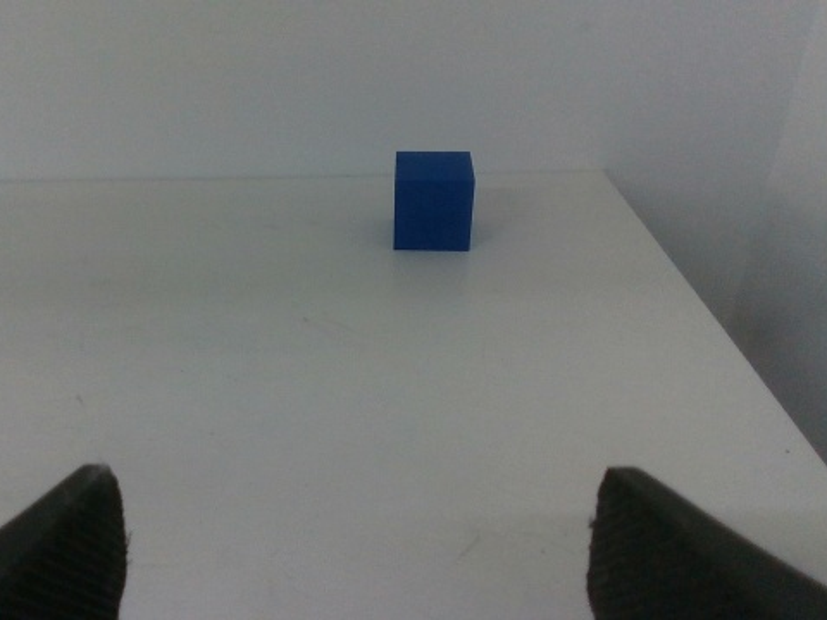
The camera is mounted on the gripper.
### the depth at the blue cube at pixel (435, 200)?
0.496 m

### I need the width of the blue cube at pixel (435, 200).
0.049 m

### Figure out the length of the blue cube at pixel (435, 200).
0.068 m

